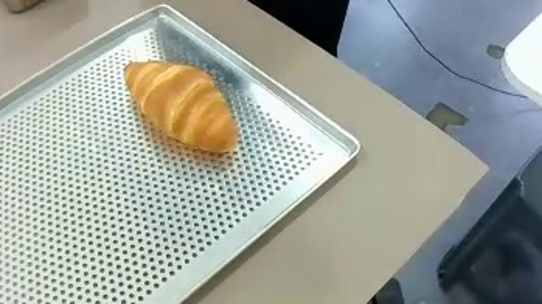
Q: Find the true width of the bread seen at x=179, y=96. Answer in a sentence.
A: For the bread seen at x=179, y=96, the width is 2.7 inches.
